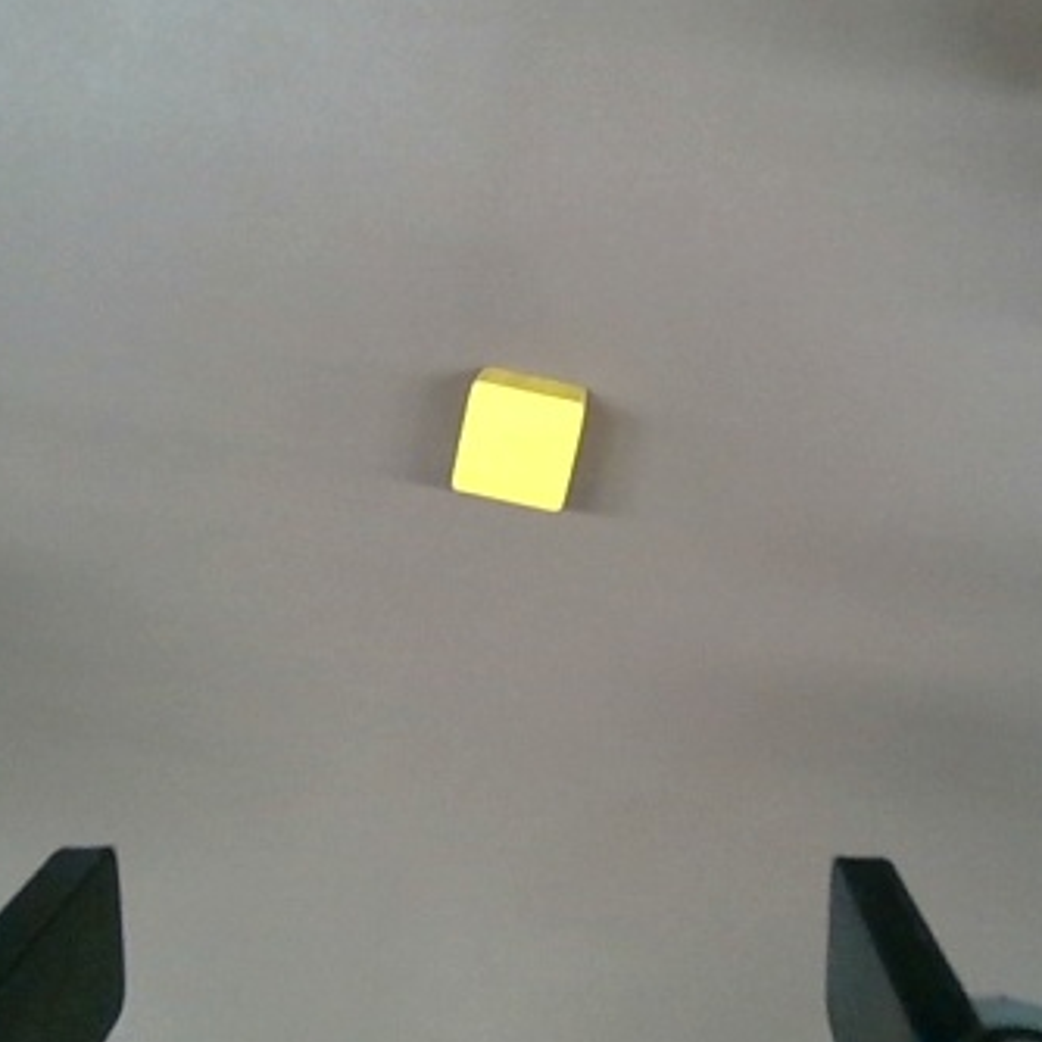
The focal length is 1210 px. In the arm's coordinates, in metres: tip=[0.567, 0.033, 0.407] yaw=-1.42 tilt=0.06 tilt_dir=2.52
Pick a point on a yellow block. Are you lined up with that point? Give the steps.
Yellow block: pixel (528, 419)
Spot straight below the gripper: (569, 452)
Error right in the image ~ -0.017 m
Error up in the image ~ 0.015 m
Image right, in the arm's axes = (cos(yaw), sin(yaw)) = (cos(-1.42), sin(-1.42)) = (0.150, -0.989)
Image up, in the arm's axes = (-sin(yaw), cos(yaw)) = (0.989, 0.150)
Move = error right * image right + error up * image up = -0.017 * (0.150, -0.989) + 0.015 * (0.989, 0.150) = (0.012, 0.019) m
New position = tip + move = (0.567, 0.033) + (0.012, 0.019) = (0.579, 0.052) m
Length of the move = sqrt(0.012**2 + 0.019**2) = 0.022 m
Lined up (within 0.02 m)? 0.022 >= 0.02, so no
